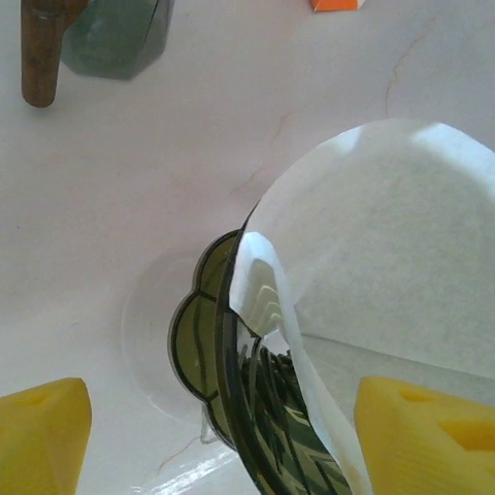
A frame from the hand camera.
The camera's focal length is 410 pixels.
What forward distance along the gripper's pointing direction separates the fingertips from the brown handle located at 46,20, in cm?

14.8

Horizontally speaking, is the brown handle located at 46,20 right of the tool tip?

no

